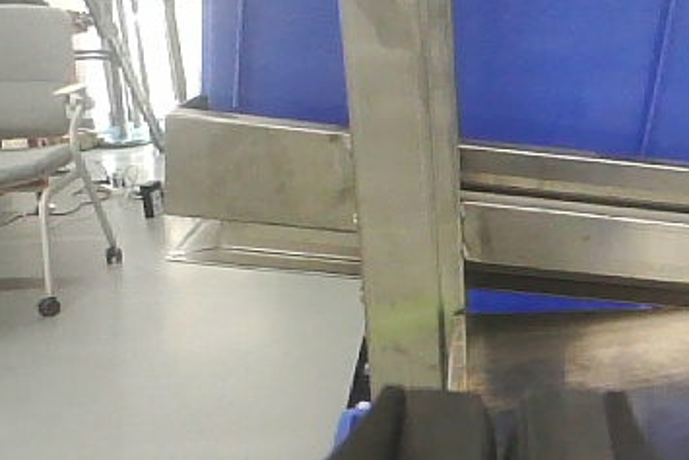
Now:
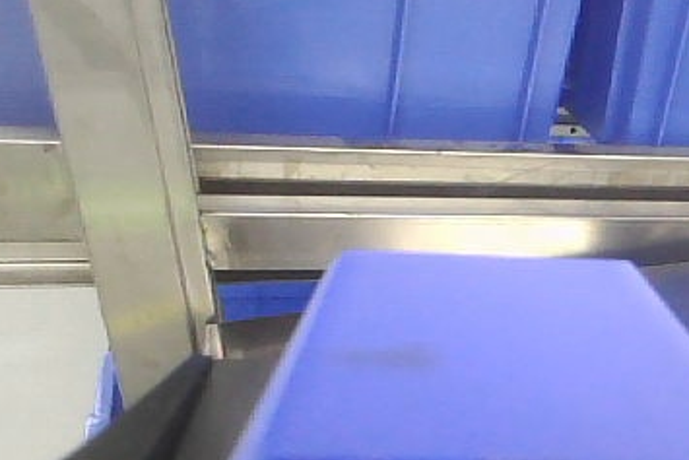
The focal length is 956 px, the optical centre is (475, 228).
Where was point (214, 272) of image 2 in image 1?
[467, 263]
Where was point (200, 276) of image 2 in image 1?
[454, 267]
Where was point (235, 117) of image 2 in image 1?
[496, 131]
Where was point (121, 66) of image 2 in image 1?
[407, 49]
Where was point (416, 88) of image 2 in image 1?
[671, 113]
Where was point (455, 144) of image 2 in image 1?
out of view
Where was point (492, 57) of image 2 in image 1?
out of view
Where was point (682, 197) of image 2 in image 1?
out of view
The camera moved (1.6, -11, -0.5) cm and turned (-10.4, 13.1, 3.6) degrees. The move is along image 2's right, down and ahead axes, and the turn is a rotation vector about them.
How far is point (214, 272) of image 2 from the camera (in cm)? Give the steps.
In image 1: (467, 263)
Lens distortion: small
Without the rotation = (467, 263) rotated by (10.4, -13.1, -3.6) degrees = (239, 94)
Disparity in y = 94 - 272 = -178 px
Pixels from centre = 94 - 228 = -134 px
Depth = (focal length × move down - pixels from centre × move ahead) / disparity = (956 × (-11) - (-134) × (-0.5)) / (-178) = (-10516 - 67) / (-178) = -10583 / (-178) = 59.5 cm
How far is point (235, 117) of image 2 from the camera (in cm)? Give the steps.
In image 1: (496, 131)
Lens distortion: small
Without the rotation = (496, 131) rotated by (10.4, -13.1, -3.6) degrees = (258, -49)
Disparity in y = -49 - 117 = -166 px
Pixels from centre = -49 - 228 = -277 px
Depth = (focal length × move down - pixels from centre × move ahead) / disparity = (956 × (-11) - (-277) × (-0.5)) / (-166) = (-10516 - 138.5) / (-166) = -10654.5 / (-166) = 64.2 cm
